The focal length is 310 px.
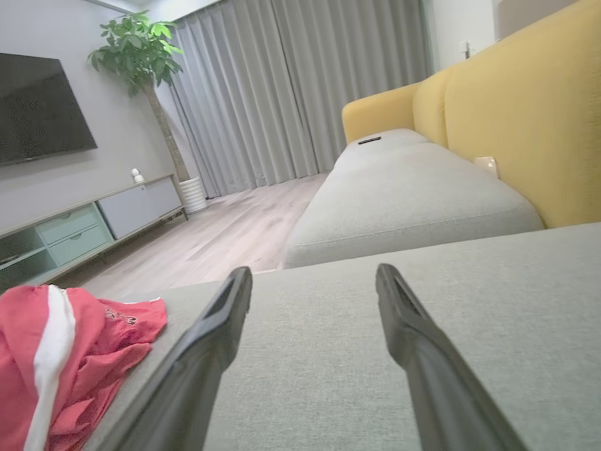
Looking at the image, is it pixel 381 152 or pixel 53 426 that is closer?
pixel 53 426

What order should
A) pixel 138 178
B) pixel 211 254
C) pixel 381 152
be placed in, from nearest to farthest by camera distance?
pixel 381 152 < pixel 211 254 < pixel 138 178

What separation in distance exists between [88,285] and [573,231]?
7.802ft

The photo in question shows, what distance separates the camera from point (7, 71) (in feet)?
6.967

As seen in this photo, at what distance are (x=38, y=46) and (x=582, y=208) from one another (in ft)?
11.165

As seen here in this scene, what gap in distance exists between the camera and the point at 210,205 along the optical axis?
12.232 feet

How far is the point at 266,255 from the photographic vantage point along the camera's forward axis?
165.8 cm

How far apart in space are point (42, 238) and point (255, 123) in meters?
2.603

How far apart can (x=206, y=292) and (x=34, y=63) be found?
2.864m

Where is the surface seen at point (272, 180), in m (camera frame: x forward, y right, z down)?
(4.073, -0.366, -0.581)

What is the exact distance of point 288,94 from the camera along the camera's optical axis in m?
3.699

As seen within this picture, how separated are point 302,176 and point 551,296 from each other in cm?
377.1

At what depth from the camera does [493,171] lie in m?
0.864

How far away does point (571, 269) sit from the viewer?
0.296 metres

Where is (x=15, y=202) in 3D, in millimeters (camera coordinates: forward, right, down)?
(2043, -1876, -151)

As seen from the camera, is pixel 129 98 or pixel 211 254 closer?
pixel 211 254

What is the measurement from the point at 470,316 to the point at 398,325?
0.233 metres

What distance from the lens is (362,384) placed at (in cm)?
23.0

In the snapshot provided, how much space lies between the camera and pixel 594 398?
0.172 m

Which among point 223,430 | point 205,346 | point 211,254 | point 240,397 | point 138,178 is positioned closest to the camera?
point 205,346

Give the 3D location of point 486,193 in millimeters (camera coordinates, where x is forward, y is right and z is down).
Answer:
(668, 406, -71)

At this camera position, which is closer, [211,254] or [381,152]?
[381,152]

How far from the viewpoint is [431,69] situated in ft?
10.792
